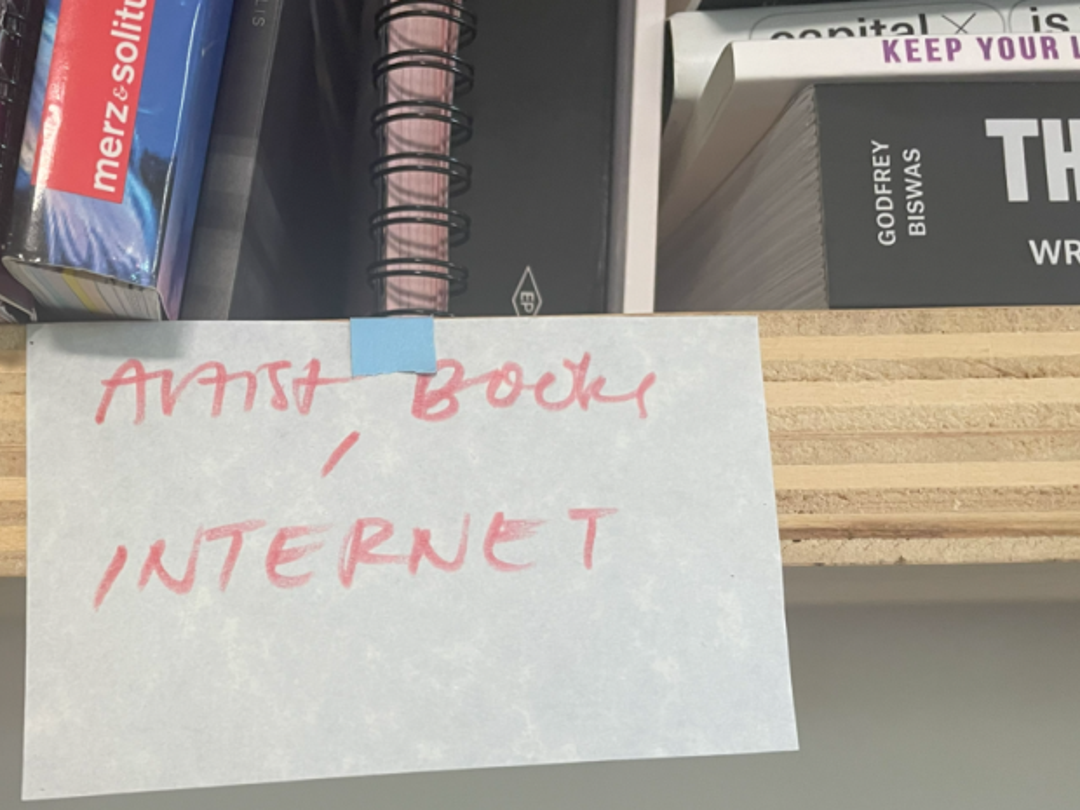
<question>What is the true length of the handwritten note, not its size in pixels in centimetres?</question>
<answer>About 14.0 cm</answer>
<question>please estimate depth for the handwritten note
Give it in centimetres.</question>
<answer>About 23.5 cm</answer>
